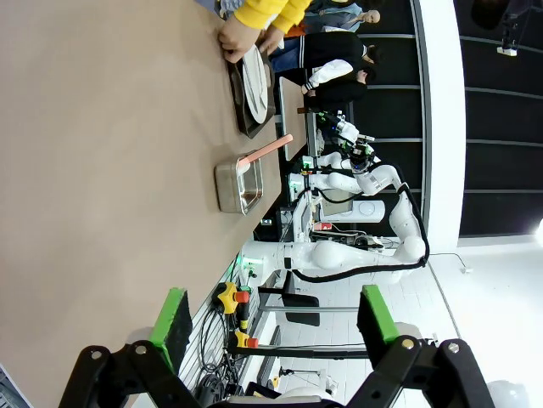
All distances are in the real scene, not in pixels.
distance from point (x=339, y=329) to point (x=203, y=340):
2.52 m.
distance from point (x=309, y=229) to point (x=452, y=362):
2.83 m.
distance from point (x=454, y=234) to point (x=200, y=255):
4.50 m.
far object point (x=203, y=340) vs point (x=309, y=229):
Point (x=309, y=229).
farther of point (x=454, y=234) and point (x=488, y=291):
Point (x=454, y=234).
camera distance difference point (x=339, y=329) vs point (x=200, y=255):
2.45 m.
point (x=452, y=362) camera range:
0.08 m.
